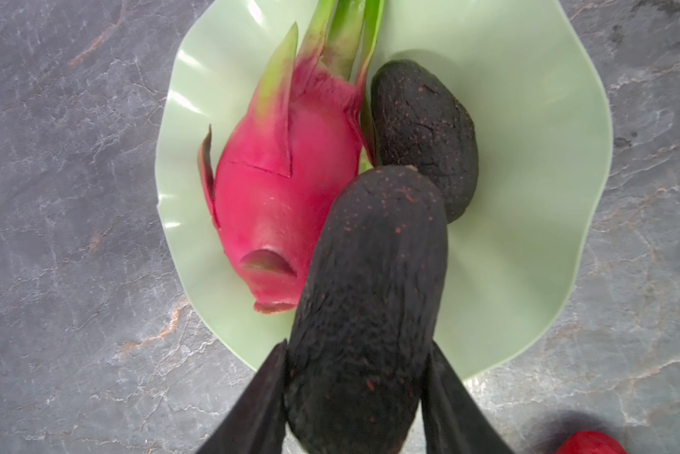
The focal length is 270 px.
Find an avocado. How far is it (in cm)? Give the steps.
Pixel: (424, 126)
Endpoints: (371, 86), (476, 179)
Size in the image = sqrt((476 - 371)^2 + (179 - 86)^2) = 140 px
True size: about 7.4 cm
Distance from the camera = focal length * true size / size in the image = 270 * 7.4 / 140 = 14.3 cm
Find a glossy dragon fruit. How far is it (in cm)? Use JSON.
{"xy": [295, 152], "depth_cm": 11.5}
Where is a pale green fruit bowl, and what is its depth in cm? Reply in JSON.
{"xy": [481, 25], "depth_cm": 13.3}
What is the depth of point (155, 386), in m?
0.245
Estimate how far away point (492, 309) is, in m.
0.124
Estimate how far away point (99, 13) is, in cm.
26.4
